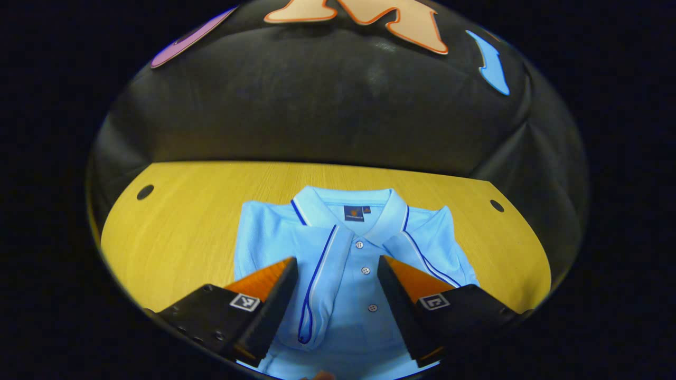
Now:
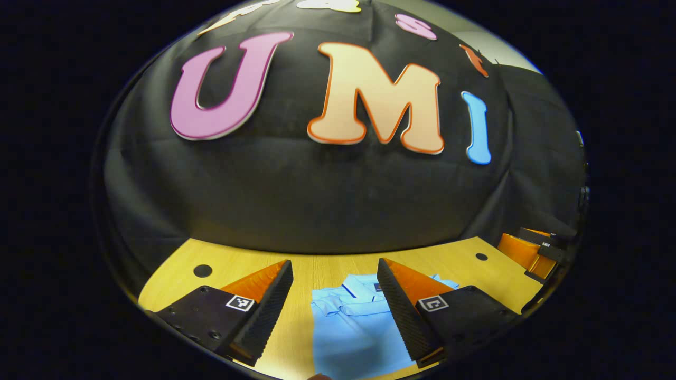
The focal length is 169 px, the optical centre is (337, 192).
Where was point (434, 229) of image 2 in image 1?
[441, 150]
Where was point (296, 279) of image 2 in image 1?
[233, 191]
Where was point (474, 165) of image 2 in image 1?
[490, 88]
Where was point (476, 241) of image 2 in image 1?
[489, 187]
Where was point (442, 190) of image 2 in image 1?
[452, 96]
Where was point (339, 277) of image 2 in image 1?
[293, 189]
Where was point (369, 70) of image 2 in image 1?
out of view
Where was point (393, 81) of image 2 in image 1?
out of view
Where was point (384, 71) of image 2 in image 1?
out of view
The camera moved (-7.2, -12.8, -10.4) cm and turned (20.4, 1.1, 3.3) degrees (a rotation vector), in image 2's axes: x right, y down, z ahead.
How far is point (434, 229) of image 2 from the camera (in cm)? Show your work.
Same point in image 1: (441, 150)
Lens distortion: too large to triangulate
Estimated depth ~ 43.7 cm
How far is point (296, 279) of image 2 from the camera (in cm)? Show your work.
Same point in image 1: (233, 191)
Lens distortion: too large to triangulate
Estimated depth ~ 30.9 cm
